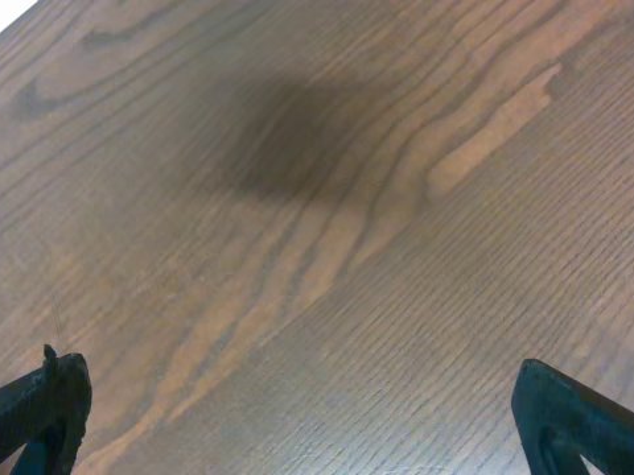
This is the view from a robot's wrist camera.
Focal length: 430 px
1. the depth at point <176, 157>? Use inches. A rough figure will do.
The camera is 12 in from point <176, 157>.
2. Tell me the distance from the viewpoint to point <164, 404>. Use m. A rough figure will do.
The camera is 0.27 m from point <164, 404>.
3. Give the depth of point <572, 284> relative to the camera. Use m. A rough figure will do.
0.26 m.
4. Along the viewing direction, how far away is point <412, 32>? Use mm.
I'd estimate 303 mm.
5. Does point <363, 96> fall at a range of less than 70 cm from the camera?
yep
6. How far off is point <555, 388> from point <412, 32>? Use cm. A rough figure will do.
Approximately 28 cm.
